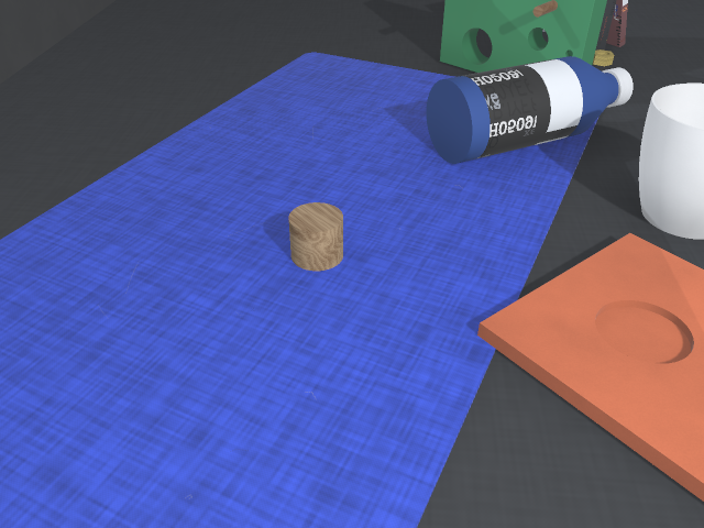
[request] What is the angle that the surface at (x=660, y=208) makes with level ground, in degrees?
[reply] Approx. 73°
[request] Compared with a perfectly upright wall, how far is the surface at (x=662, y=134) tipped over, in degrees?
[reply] Approx. 2°
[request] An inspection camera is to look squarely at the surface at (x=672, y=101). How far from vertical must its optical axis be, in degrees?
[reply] Approx. 88°
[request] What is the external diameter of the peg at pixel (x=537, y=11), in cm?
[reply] Approx. 0.9 cm
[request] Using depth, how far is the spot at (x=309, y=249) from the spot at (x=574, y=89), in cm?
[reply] Approx. 24.9 cm
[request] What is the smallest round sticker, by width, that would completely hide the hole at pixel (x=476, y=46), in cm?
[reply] Approx. 3.5 cm
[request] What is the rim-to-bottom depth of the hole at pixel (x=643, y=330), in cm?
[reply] Approx. 0.5 cm
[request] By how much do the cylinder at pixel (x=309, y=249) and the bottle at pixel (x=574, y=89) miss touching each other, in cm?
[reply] Approx. 12.7 cm
